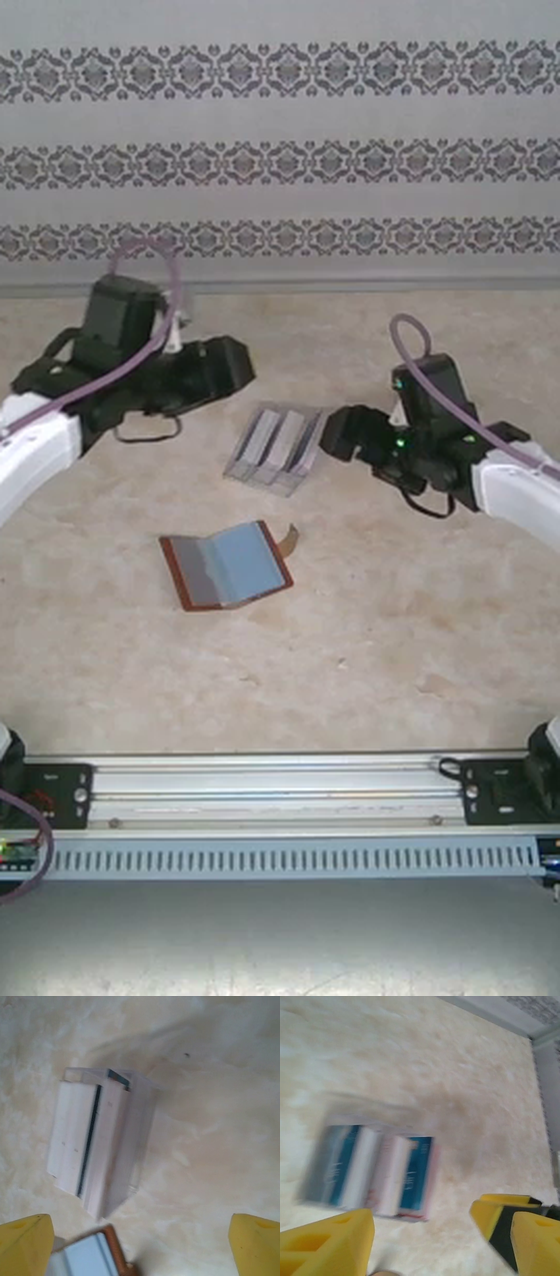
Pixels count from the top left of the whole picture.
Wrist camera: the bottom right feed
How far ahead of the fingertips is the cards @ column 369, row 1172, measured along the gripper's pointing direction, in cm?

12.9

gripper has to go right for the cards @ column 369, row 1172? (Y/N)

N.

